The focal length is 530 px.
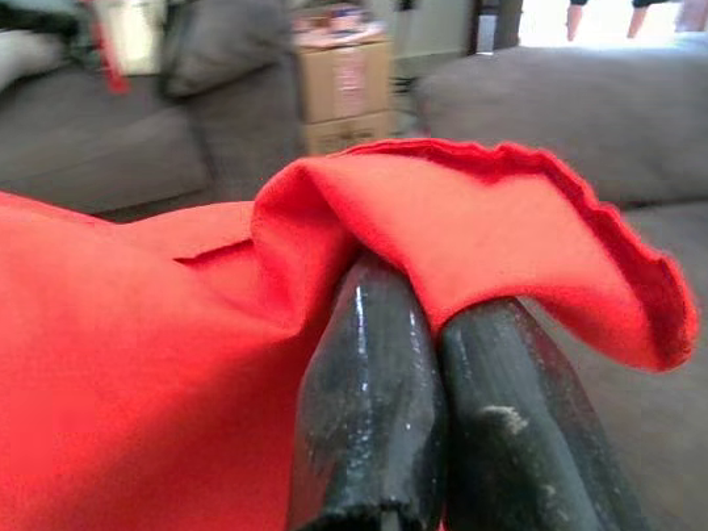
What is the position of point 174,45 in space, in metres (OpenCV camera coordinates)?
(-0.337, -0.411, 0.992)

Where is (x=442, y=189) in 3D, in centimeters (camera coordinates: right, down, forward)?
(1.3, -1.1, 8.0)

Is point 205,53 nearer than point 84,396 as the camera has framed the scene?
No

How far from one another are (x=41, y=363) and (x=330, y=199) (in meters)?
0.06

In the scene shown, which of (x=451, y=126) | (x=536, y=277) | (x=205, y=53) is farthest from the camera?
(x=205, y=53)

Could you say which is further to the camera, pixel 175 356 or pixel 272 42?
pixel 272 42

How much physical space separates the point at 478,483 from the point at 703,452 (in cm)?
45.3

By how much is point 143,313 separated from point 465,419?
5.7 centimetres

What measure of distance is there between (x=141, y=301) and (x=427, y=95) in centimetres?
64.4

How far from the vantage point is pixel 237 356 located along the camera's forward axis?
0.08m

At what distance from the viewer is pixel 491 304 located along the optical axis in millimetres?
62

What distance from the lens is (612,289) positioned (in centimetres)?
7.4

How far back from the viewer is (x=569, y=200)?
3.25 inches

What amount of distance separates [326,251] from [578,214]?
0.04 metres

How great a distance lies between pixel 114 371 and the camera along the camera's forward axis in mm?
85

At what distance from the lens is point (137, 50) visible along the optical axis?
108.8cm

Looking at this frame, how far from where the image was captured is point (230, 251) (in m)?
0.11

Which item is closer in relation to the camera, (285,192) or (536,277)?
(536,277)

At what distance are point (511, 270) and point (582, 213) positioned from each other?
0.072 ft

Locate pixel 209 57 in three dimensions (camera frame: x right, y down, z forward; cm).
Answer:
(-26.3, -37.8, 96.5)

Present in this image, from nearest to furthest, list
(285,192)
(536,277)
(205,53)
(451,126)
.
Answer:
(536,277)
(285,192)
(451,126)
(205,53)

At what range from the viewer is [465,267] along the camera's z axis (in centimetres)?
6.7

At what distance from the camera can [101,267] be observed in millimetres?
95
